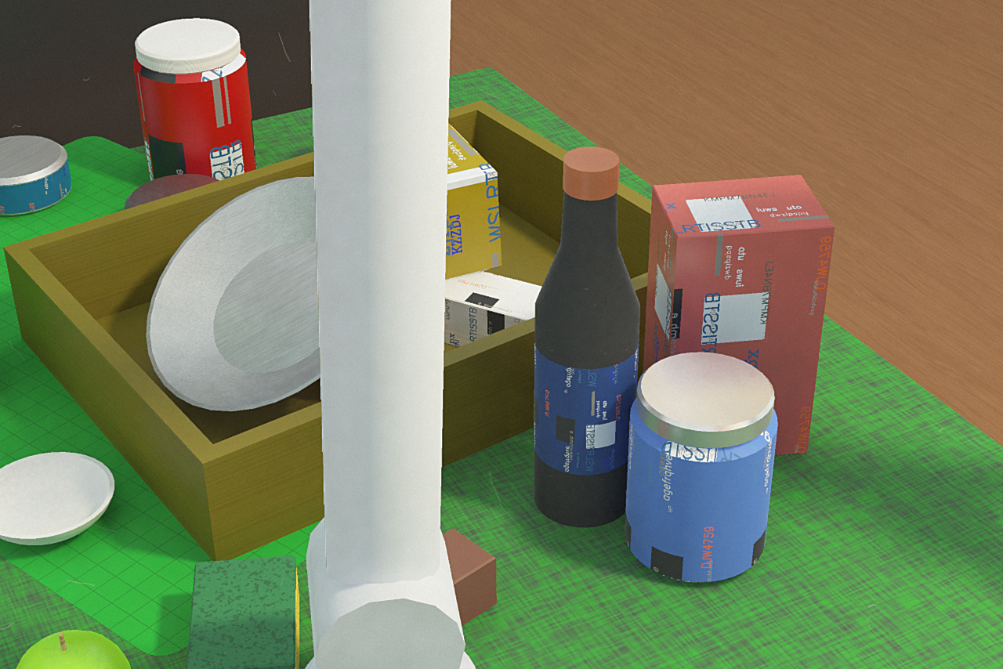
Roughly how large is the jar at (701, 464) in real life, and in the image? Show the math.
Actual size ≈ 13.0 cm
Opposite edges: (696, 582), (706, 353)
Apparent size = √((706 − 696)² + (582 − 353)²) = 229 px
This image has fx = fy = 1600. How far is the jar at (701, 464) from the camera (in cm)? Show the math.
Depth = focal length × actual size ÷ apparent size = 1600 × 13.0 ÷ 229 = 90.8 cm
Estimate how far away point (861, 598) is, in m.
0.908
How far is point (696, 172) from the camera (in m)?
2.663
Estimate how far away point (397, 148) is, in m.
0.618
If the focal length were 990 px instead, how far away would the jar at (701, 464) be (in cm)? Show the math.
Depth = focal length × actual size ÷ apparent size = 990 × 13.0 ÷ 229 = 56.2 cm
